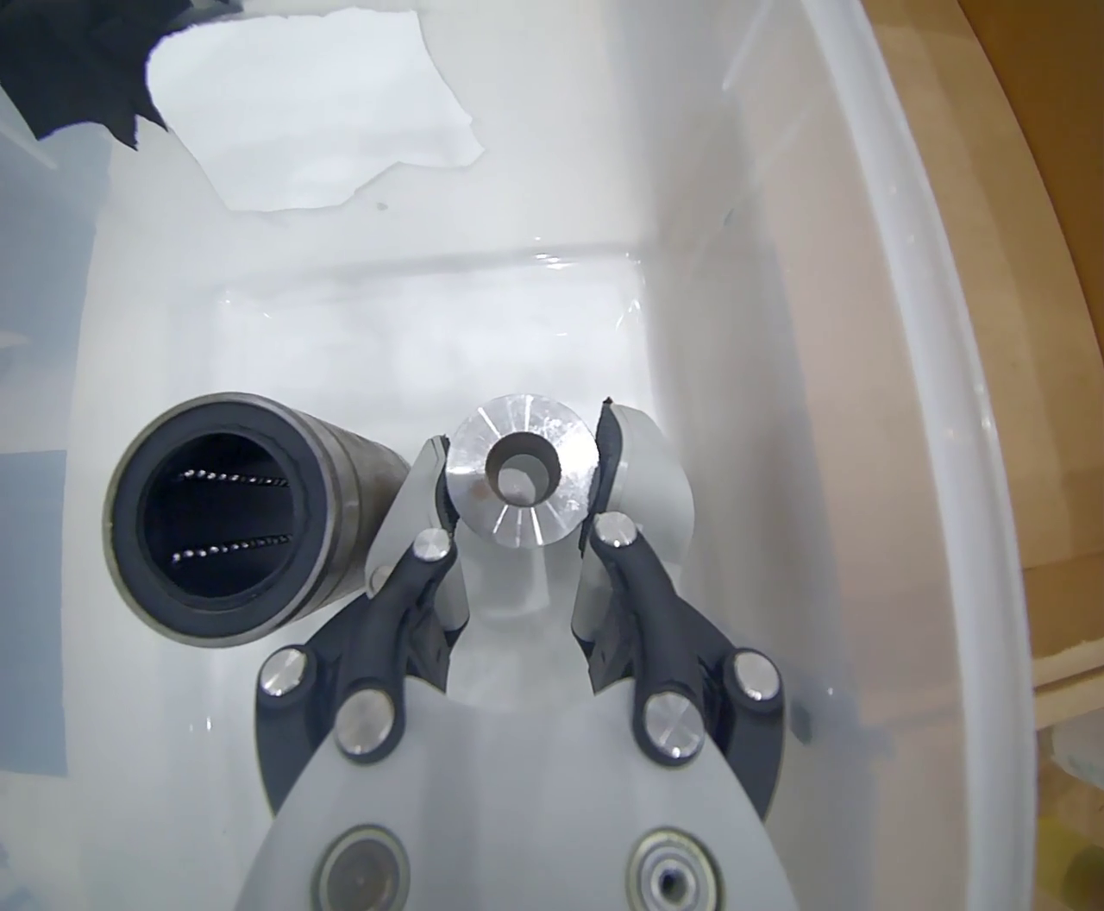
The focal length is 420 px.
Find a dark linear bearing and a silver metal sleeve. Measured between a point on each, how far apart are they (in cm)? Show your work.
Dark linear bearing: at (225, 527), depth: about 10.2 cm
Silver metal sleeve: at (556, 431), depth: about 10.4 cm
Difference across the image: about 8.5 cm
Depth difference = 10.4 - 10.2 = 0.2 cm
Distance = sqrt(difference across the image^2 + depth difference^2) = sqrt(8.5^2 + 0.2^2) = 8.5 cm
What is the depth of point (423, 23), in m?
0.080
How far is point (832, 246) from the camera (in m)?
0.072
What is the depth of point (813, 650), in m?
0.084
